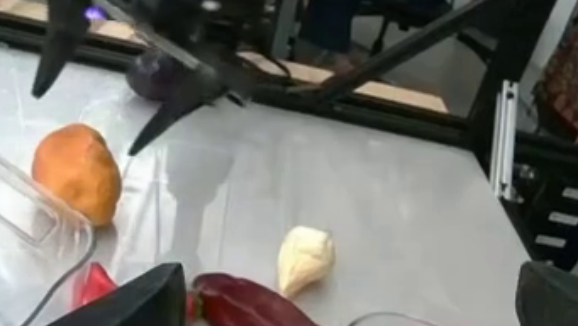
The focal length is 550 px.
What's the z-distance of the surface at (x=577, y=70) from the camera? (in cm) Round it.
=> 339 cm
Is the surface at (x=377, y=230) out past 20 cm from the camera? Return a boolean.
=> true
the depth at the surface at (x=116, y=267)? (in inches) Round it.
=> 16 in
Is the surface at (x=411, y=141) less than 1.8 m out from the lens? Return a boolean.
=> true
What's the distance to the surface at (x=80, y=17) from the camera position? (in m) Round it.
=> 0.39 m
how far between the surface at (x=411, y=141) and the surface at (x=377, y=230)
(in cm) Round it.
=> 24 cm
